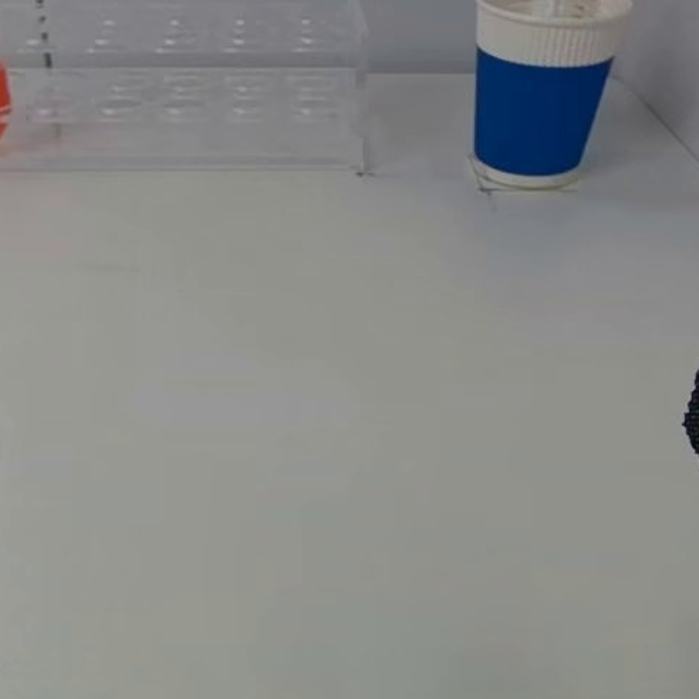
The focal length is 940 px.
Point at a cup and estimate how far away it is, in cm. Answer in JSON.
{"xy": [547, 53], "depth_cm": 45.3}
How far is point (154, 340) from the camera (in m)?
0.393
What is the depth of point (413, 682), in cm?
25.9
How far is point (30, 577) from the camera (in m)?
0.290
